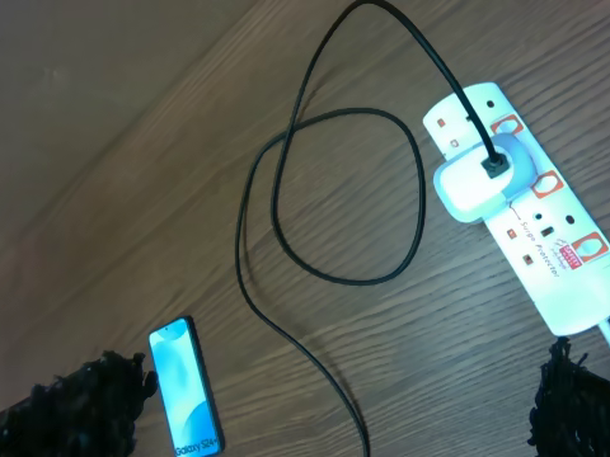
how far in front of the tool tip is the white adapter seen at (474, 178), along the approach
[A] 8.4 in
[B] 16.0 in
A

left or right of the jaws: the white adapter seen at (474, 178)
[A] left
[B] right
B

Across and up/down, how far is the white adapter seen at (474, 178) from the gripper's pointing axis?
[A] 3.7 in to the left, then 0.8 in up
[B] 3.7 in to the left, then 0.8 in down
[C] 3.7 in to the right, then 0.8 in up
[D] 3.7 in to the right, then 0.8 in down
D

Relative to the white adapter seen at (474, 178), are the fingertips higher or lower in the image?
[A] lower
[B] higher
A

